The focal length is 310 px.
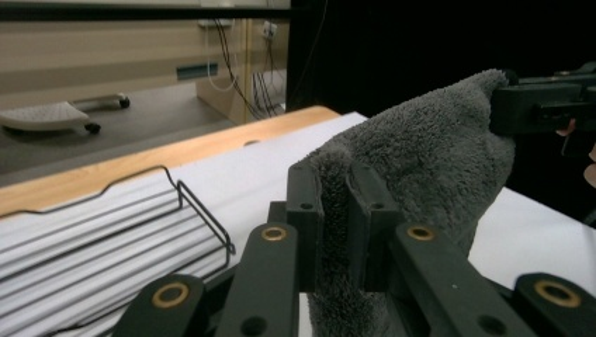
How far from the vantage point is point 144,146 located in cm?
156.7

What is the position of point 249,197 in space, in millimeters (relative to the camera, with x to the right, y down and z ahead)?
(-65, 38, 408)

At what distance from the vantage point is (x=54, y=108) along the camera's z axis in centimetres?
153.7

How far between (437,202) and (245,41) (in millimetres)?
1614

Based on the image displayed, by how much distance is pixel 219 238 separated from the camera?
0.338 m

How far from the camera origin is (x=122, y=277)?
0.950ft

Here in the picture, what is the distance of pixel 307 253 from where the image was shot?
78 millimetres

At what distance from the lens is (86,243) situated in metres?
0.316

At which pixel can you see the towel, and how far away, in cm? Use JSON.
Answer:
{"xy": [429, 162], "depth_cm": 13.0}

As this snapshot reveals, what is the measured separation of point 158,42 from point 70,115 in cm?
63.1

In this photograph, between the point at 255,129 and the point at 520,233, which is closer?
the point at 520,233

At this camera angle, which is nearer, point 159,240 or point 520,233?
point 159,240

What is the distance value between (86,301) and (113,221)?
0.327 ft

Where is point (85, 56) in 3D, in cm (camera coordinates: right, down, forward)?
(-82.3, -43.2, 116.7)

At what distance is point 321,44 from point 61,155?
132.9cm

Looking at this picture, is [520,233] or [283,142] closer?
[520,233]

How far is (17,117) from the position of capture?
143.5 centimetres

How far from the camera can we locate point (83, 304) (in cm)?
26.5
